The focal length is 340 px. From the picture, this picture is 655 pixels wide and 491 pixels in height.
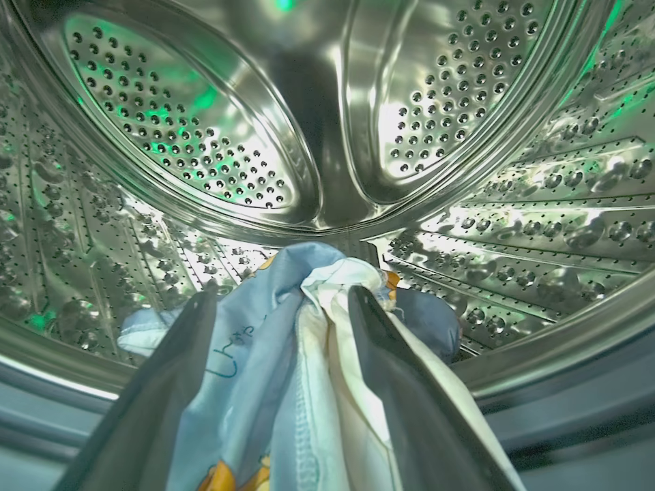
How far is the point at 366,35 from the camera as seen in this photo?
0.314m

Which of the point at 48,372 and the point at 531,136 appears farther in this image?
the point at 531,136

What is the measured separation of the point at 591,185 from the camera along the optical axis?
27.4cm

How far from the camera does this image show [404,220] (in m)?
0.430

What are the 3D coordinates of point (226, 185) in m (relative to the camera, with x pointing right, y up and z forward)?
(-0.130, 0.076, 0.414)

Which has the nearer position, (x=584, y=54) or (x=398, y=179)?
(x=584, y=54)

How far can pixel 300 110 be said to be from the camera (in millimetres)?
350

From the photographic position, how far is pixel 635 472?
10.6 cm

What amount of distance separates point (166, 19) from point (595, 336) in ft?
1.291

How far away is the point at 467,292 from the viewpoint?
324mm

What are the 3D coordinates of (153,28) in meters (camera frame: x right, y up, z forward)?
(-0.170, 0.214, 0.301)

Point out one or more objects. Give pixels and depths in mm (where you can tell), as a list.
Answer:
- steel drum (293, 102): 346 mm
- clothes (293, 368)

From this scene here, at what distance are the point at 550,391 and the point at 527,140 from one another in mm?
285

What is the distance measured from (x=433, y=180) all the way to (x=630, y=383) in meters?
0.314

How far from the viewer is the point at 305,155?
0.383m

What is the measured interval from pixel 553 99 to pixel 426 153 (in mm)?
125

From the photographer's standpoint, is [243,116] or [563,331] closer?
[563,331]

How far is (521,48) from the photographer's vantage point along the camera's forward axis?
322 millimetres
